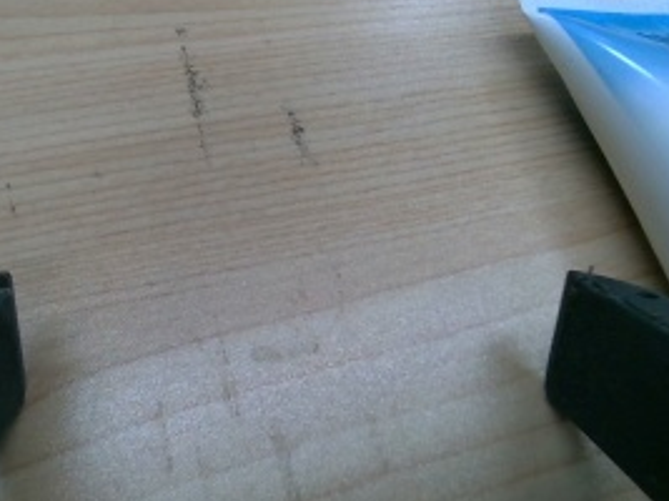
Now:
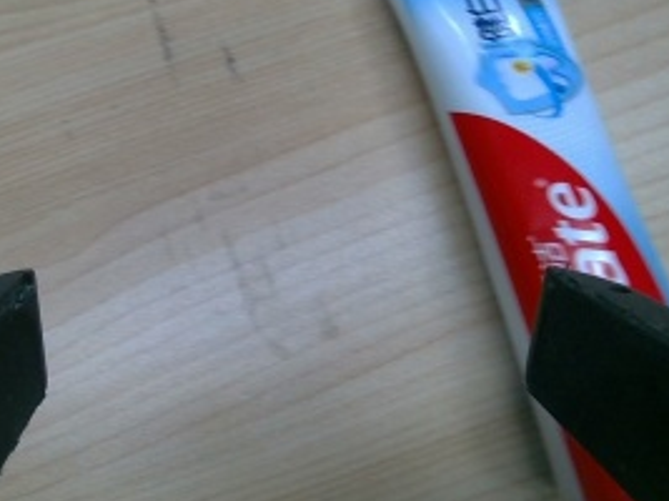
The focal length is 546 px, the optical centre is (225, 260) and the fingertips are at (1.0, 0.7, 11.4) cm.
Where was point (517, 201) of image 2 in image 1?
out of view
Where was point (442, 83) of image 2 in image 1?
out of view
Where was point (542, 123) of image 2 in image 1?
out of view
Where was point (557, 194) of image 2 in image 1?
out of view
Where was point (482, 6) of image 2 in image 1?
out of view
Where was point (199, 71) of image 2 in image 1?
[245, 139]
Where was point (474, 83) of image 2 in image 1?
out of view
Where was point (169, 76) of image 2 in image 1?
[195, 140]
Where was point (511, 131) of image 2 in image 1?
out of view
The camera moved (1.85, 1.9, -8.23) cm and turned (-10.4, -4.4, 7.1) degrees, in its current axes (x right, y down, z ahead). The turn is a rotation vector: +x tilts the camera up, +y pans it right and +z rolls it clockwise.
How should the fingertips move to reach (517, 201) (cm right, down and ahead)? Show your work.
Same point in image 1: out of view, so can't triangulate
Depth by eye ≈ 14.1 cm
Right of the camera = (x - centre x) × depth / focal length = (517 - 225) × 14.1 / 546 = 7.5 cm
Down from the camera = (y - centre y) × depth / focal length = (201 - 260) × 14.1 / 546 = -1.5 cm
From the fingertips = (right, down, depth) - fingertips = (7.5, -1.5, 14.1) - (1.0, 0.7, 11.4) = (6.5, -2.2, 2.7) cm
Between the fingers? no
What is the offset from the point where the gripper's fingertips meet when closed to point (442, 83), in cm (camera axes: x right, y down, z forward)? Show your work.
Same point in image 1: out of view, so can't triangulate
Depth by eye ≈ 16.2 cm
Right of the camera = (x - centre x) × depth / focal length = (442 - 225) × 16.2 / 546 = 6.4 cm
Down from the camera = (y - centre y) × depth / focal length = (83 - 260) × 16.2 / 546 = -5.3 cm
From the fingertips = (right, down, depth) - fingertips = (6.4, -5.3, 16.2) - (1.0, 0.7, 11.4) = (5.4, -6.0, 4.8) cm
Between the fingers? no
